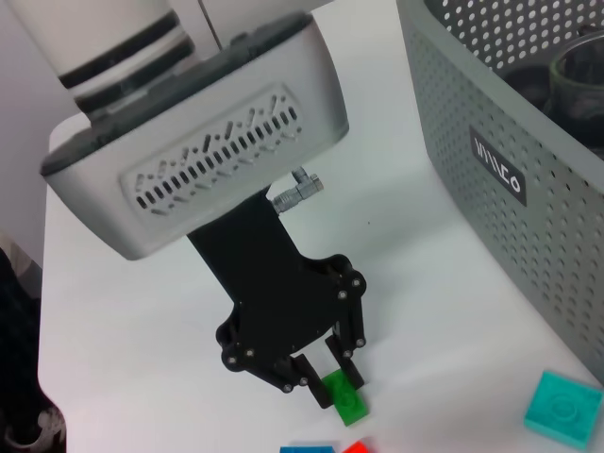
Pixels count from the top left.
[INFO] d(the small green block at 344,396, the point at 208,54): 56.0 centimeters
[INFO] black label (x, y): 496,165
